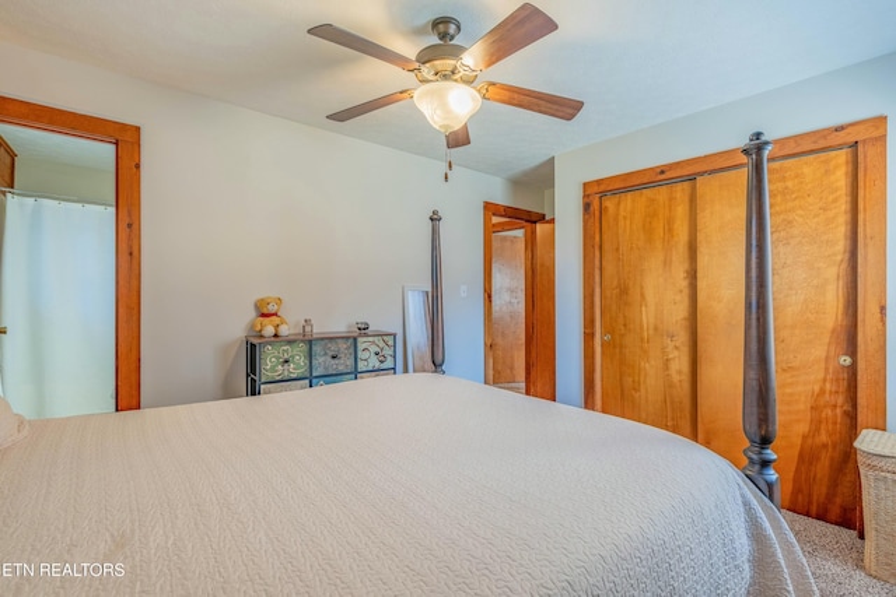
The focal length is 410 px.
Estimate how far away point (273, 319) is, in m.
2.62
